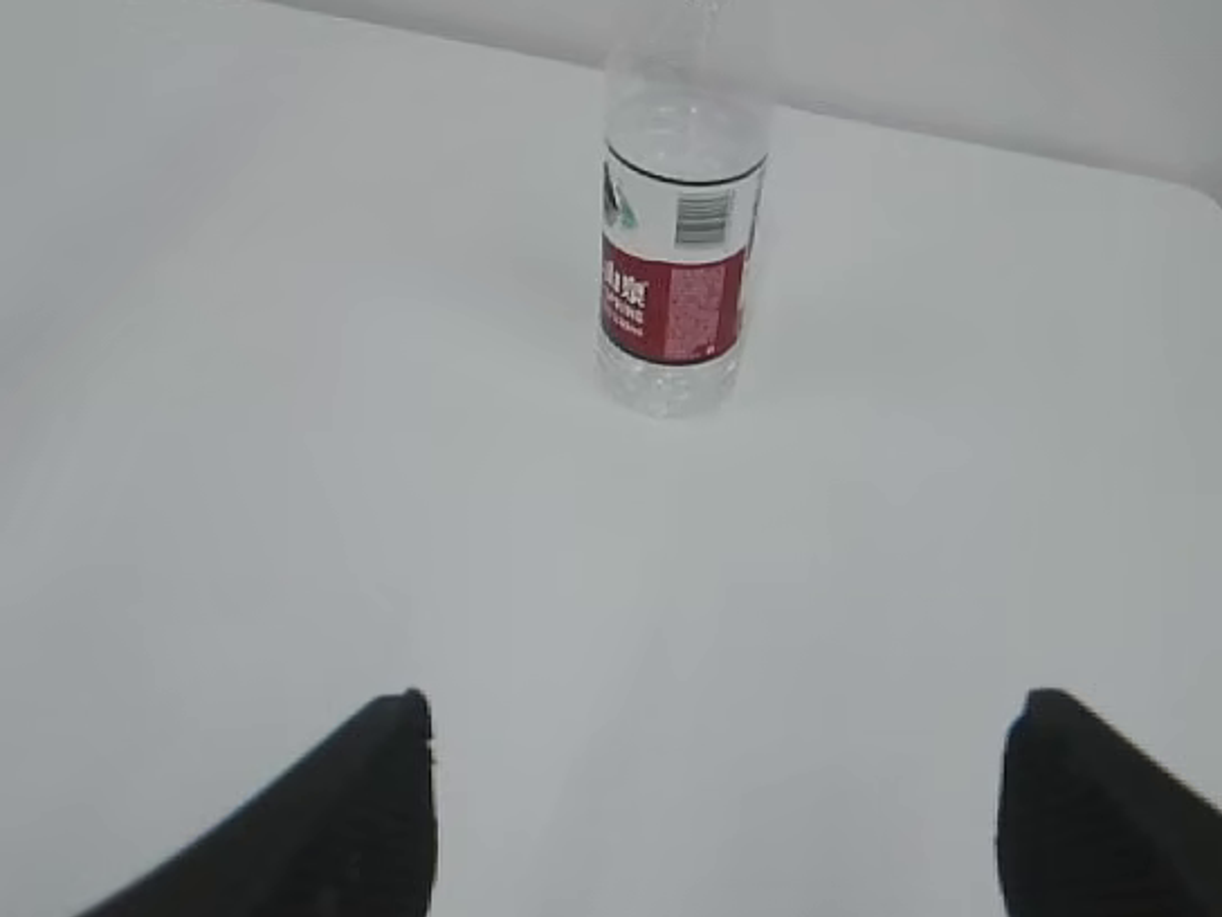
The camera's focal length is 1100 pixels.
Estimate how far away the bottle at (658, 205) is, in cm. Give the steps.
True size ≈ 5.9 cm
Opposite edges: (602, 204), (757, 209)
Apparent size = √((757 - 602)² + (209 - 204)²) = 155 px
Depth = focal length · true size / apparent size = 1100 · 5.9 / 155 = 41.9 cm
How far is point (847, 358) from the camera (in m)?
0.537
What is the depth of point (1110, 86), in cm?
65.1
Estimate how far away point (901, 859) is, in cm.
37.5
